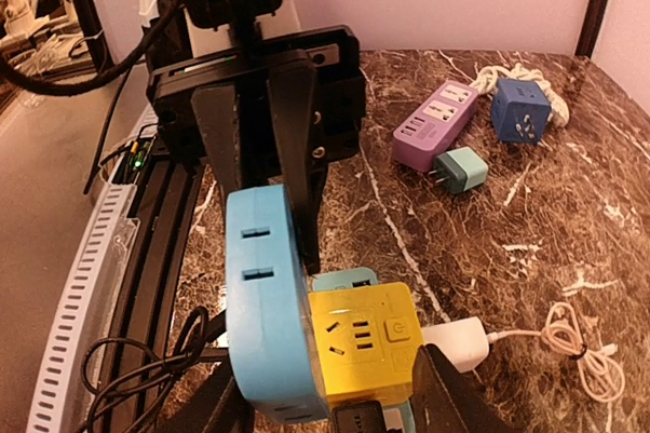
Which one, the yellow block near (368, 333) or the dark-blue cube plug, is closer to the gripper's fingertips? -> The yellow block
So in this frame, is the gripper off to the right or the left of the purple power strip? -> Left
To reach the purple power strip in this image, which way should the yellow block near (368, 333) go vertically? -> Up
Suppose the purple power strip doesn't move. Would the yellow block near (368, 333) have to travel farther from the camera or closer to the camera to reach it? -> Farther
